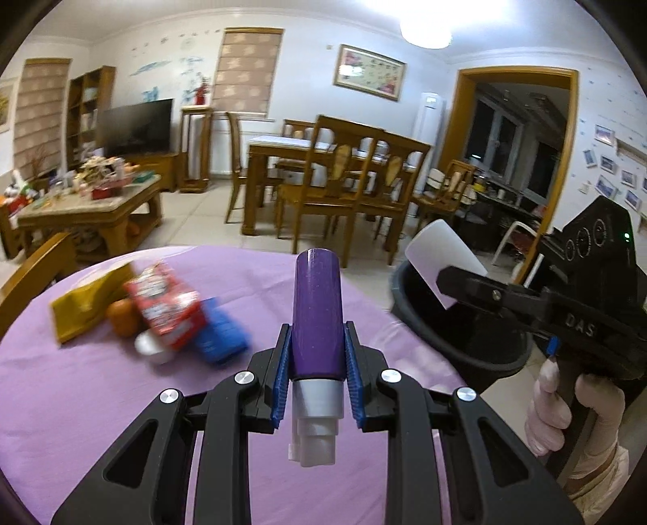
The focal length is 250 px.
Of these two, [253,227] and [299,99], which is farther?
[299,99]

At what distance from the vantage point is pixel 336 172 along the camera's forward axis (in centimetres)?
152.9

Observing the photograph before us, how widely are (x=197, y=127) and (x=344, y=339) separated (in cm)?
371.8

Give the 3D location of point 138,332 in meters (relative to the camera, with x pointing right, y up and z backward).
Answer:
(-0.197, -0.066, -0.217)

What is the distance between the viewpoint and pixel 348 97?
9.986ft

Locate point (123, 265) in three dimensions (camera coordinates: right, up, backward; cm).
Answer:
(-23.0, 0.7, -22.9)

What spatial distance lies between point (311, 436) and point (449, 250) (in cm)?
13.1

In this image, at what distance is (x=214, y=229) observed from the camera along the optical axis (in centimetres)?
213.3

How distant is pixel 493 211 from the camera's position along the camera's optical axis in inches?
110.78

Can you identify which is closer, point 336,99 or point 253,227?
point 253,227

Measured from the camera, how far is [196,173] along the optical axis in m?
3.066

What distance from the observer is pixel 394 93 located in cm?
303.3

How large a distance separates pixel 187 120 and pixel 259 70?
1253mm

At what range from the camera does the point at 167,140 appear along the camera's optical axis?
2587 millimetres

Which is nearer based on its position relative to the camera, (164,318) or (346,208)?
(164,318)

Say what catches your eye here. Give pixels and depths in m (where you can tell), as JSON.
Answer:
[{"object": "white cap", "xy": [317, 400], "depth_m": 0.091}, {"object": "gold bag", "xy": [84, 306]}, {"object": "white lid", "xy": [151, 347], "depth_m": 0.192}, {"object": "cluttered coffee table", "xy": [89, 198]}, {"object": "dark trash bin", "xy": [457, 347]}, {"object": "purple tablecloth", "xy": [81, 396]}]

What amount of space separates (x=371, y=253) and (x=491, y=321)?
6.113ft

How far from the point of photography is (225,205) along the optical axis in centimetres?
267.3
